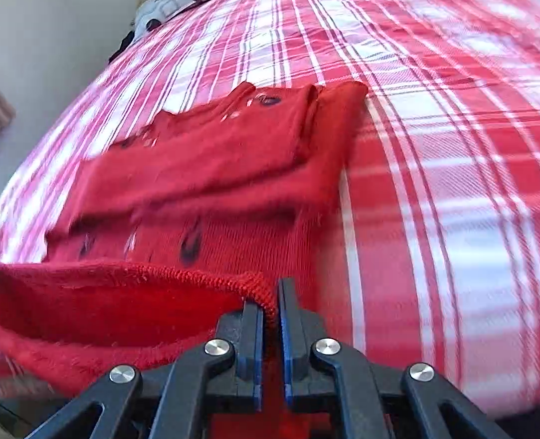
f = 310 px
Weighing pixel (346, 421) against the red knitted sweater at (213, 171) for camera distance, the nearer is pixel (346, 421).
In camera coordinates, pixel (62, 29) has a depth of 152.8 centimeters.
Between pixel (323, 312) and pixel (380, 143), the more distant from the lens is pixel (380, 143).
